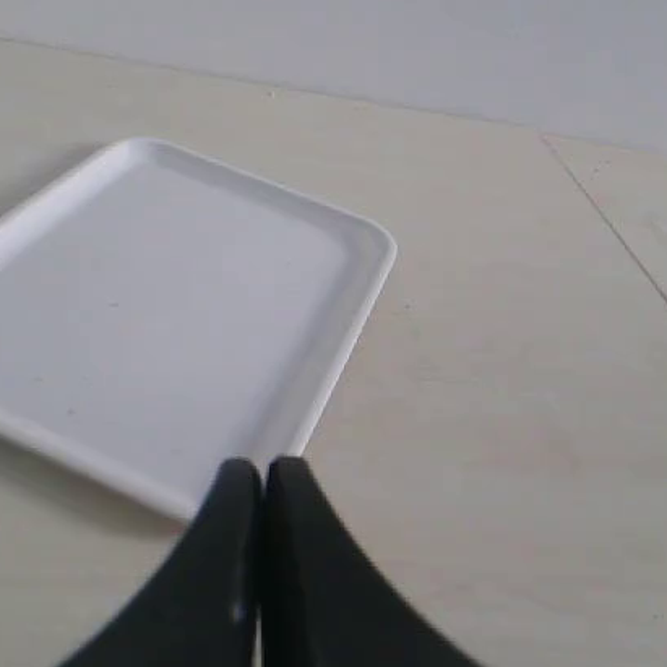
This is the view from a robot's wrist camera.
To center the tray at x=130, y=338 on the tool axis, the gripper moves 2.5 inches left and 3.0 inches down.
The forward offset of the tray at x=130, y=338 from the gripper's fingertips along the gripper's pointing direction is 9.9 inches.
